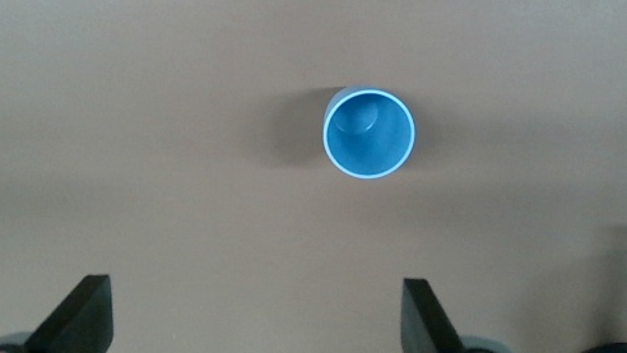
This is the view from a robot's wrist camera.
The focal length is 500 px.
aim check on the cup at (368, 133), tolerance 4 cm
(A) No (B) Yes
A
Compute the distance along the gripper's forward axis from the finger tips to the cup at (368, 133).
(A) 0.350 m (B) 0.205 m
A
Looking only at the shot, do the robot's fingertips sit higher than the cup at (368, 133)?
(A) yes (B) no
B
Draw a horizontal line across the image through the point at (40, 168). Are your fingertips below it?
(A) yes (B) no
A
